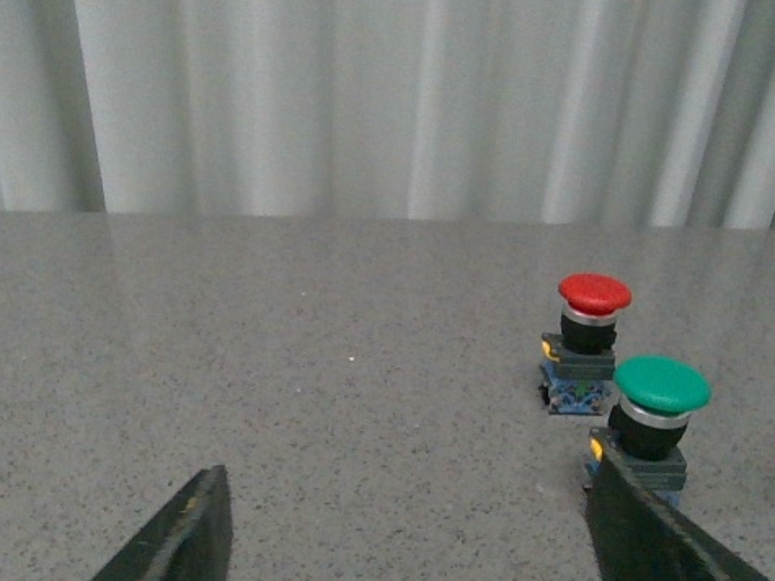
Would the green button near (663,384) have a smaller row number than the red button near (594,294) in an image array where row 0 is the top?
No.

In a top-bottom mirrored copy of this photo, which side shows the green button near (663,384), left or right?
Right.

